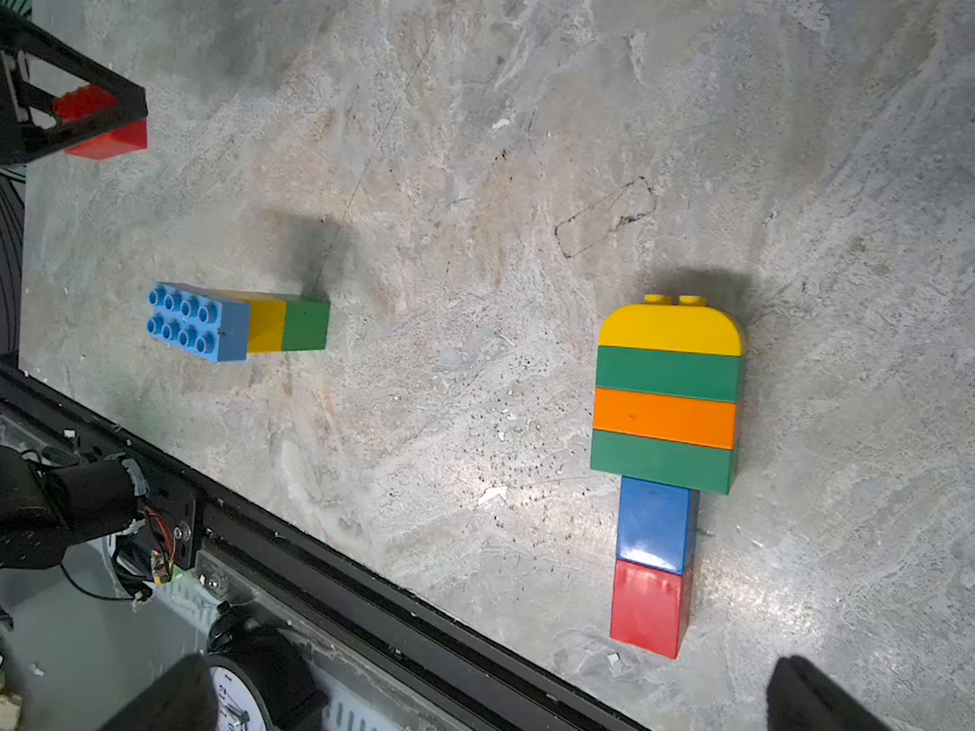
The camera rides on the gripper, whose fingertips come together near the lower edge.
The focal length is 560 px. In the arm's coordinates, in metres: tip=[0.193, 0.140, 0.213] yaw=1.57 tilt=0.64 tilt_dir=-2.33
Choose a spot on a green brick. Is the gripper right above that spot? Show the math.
Green brick: at (680, 465)
Spot straight below the gripper: (678, 481)
Error right in the picture ≈ 0.000 m
Error up in the picture ≈ 0.007 m
Picture right, in the arm's axes = (cos(yaw), sin(yaw)) = (cos(1.57), sin(1.57)) = (0.001, 1.000)
Picture up, in the arm's axes = (-sin(yaw), cos(yaw)) = (-1.000, 0.001)
Move = error right × picture right + error up × picture up = 0.000 × (0.001, 1.000) + 0.007 × (-1.000, 0.001) = (-0.007, 0.000) m
Target = tip + move = (0.193, 0.140) + (-0.007, 0.000) = (0.186, 0.140) m
Distance to move = √((-0.007)² + 0.000²) = 0.007 m
Lined up (within 0.02 m)? 0.007 < 0.02, so yes
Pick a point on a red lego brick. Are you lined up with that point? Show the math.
Red lego brick: at (647, 592)
Spot straight below the gripper: (678, 481)
Error right in the picture ≈ -0.014 m
Error up in the picture ≈ -0.051 m
Picture right, in the arm's axes = (cos(yaw), sin(yaw)) = (cos(1.57), sin(1.57)) = (0.001, 1.000)
Picture up, in the arm's axes = (-sin(yaw), cos(yaw)) = (-1.000, 0.001)
Move = error right × picture right + error up × picture up = -0.014 × (0.001, 1.000) + (-0.051) × (-1.000, 0.001) = (0.051, -0.014) m
Target = tip + move = (0.193, 0.140) + (0.051, -0.014) = (0.244, 0.126) m
Distance to move = √(0.051² + (-0.014)²) = 0.053 m
Lined up (within 0.02 m)? 0.053 ≥ 0.02, so no
